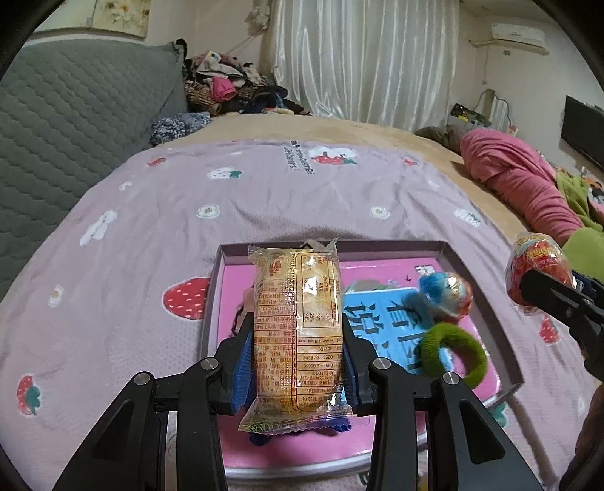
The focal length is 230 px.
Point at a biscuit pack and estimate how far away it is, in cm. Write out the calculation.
Location: (298, 324)
Edges: (253, 339), (342, 334)
Span in the image = √((342 − 253)² + (339 − 334)²) = 89 px
Physical span ≈ 3.8 cm
Depth = focal length × physical span / span in the image = 230 × 3.8 / 89 = 9.8 cm
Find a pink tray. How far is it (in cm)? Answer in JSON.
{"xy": [467, 337], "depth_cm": 18.4}
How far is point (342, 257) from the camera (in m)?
0.28
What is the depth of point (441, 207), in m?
0.41
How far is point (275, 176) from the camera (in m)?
0.44
